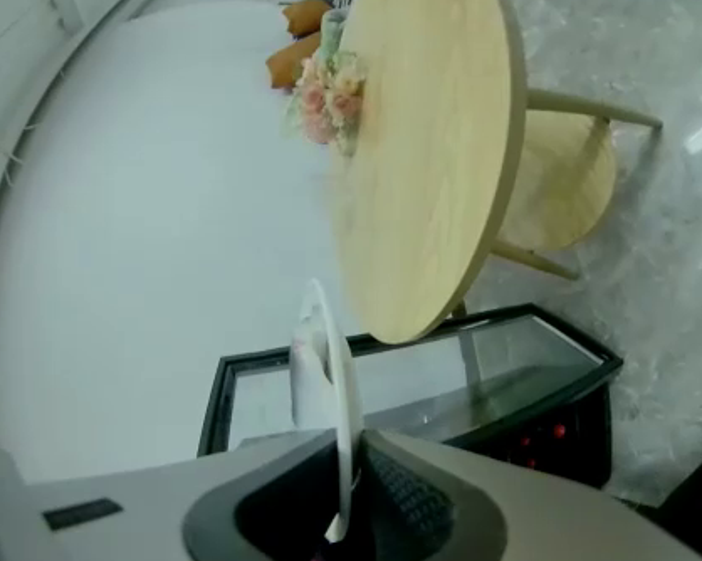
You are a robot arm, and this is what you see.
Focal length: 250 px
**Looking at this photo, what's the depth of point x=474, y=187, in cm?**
About 15.9 centimetres from the camera.

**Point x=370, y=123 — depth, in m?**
The camera is 0.338 metres from point x=370, y=123.

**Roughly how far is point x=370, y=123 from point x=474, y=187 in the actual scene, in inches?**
I'd say 9.7 inches.

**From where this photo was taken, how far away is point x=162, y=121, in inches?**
Looks like 45.2 inches.

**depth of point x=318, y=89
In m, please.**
About 0.351 metres.

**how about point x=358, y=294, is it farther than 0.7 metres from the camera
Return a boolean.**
False

